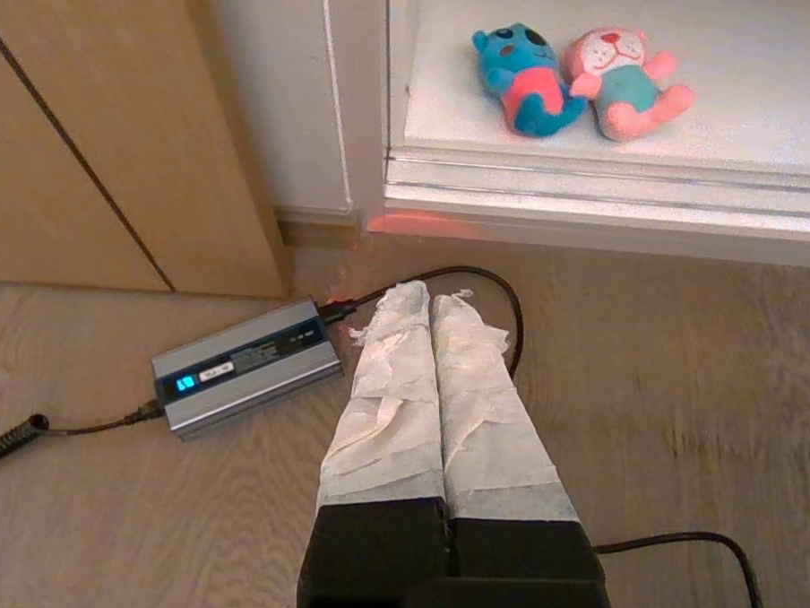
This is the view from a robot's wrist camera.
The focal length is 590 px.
Considering only the image's vertical axis, the way the teal shirt at pixel [628, 86] lies from the grey power box at pixel [245, 366] is up.
Relative to the teal shirt at pixel [628, 86], the grey power box at pixel [245, 366] is on the left in the image.
